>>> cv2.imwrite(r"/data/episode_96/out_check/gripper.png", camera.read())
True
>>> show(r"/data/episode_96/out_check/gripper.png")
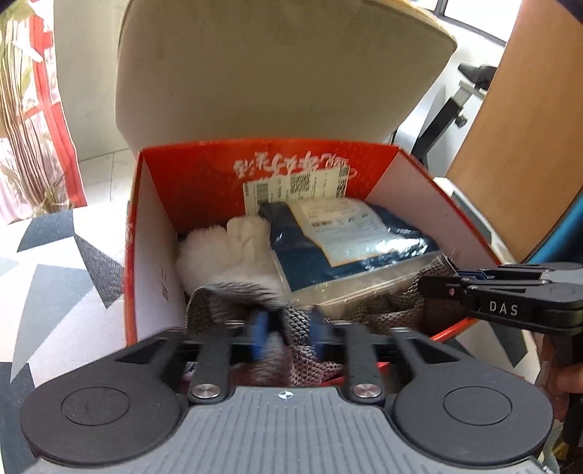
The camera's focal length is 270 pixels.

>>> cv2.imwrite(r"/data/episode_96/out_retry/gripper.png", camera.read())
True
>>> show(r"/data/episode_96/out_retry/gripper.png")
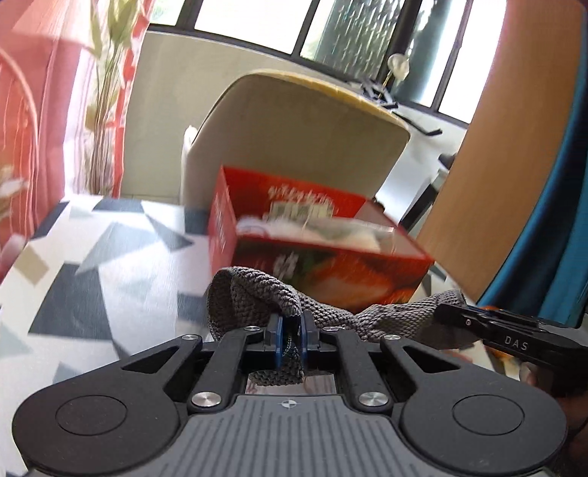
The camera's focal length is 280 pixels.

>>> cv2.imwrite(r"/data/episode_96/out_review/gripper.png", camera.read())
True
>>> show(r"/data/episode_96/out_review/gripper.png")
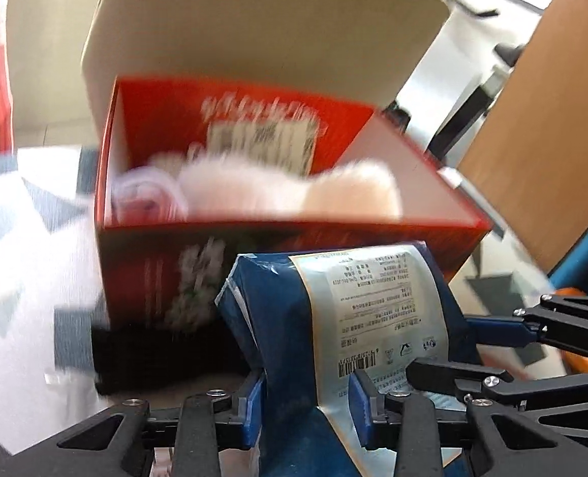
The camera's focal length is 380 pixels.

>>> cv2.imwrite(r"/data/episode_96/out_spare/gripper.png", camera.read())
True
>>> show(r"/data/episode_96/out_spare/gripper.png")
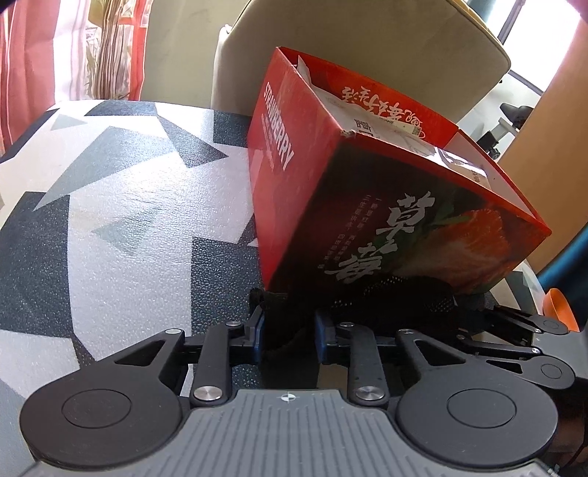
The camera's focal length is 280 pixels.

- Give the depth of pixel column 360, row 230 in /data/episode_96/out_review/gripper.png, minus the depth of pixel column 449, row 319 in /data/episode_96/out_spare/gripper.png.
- 2.4 in
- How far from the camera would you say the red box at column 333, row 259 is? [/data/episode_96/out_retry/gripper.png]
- About 13.3 in
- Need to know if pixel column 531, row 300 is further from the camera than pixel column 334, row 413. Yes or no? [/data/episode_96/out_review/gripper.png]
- Yes
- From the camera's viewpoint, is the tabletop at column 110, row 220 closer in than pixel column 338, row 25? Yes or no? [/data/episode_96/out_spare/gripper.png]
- Yes
